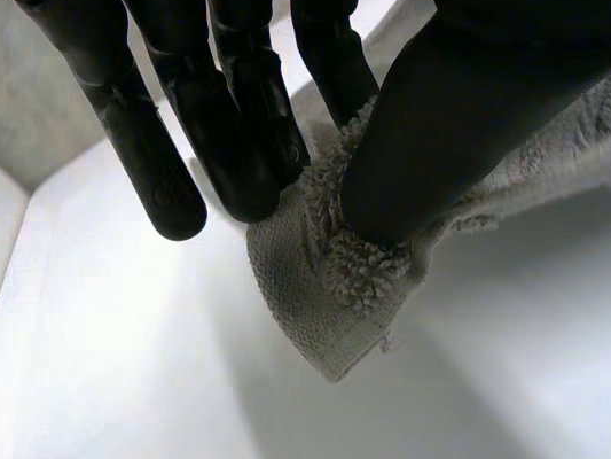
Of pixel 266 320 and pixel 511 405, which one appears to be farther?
pixel 266 320

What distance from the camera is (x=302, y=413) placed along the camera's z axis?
7.85 inches

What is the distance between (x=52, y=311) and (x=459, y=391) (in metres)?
0.33

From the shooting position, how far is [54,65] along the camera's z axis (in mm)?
615

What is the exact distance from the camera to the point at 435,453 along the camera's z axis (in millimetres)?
168

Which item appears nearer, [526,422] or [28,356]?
[526,422]

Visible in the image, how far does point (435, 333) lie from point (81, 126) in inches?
25.09

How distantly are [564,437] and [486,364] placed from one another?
36 mm

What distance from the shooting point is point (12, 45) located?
58.7 centimetres

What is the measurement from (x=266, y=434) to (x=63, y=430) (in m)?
0.14

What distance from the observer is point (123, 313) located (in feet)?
1.02

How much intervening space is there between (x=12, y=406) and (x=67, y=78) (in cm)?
48.4

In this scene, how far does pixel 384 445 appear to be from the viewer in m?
0.18

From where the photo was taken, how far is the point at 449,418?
6.87 inches

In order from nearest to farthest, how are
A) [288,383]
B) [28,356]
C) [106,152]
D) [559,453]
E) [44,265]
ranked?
[559,453]
[288,383]
[28,356]
[44,265]
[106,152]

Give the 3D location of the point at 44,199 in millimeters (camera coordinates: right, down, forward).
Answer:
(-353, -41, 605)

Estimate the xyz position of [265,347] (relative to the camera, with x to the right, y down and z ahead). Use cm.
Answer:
(-2.1, 6.0, 23.2)

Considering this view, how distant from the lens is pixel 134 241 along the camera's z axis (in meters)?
0.38

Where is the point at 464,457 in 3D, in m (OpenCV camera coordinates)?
(0.058, 0.083, 0.164)

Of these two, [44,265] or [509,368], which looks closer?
[509,368]

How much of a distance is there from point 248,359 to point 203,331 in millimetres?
42

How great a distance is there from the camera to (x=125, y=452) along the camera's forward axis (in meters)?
0.23

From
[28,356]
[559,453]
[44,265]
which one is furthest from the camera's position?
[44,265]
